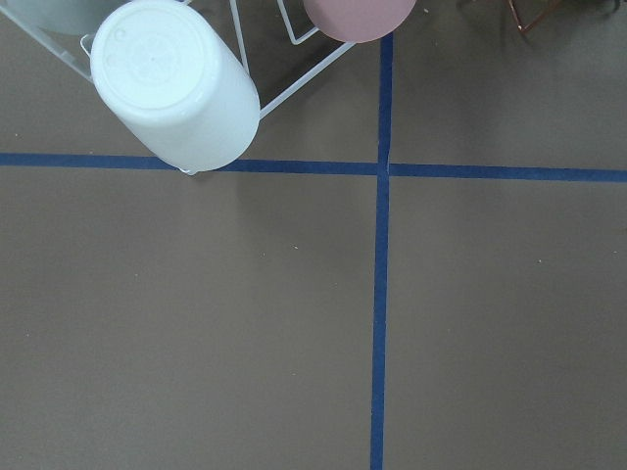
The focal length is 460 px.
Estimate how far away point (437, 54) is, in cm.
35.9
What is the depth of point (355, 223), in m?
0.357
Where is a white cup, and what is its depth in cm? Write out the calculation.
Pixel: (176, 83)
Opposite edges: (127, 128), (223, 41)
Size in the image = sqrt((223 - 127)**2 + (128 - 41)**2) = 130 px
Real size ~ 5.9 cm
Distance from the camera = focal length * real size / size in the image = 460 * 5.9 / 130 = 20.9 cm
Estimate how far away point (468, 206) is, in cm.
35.7
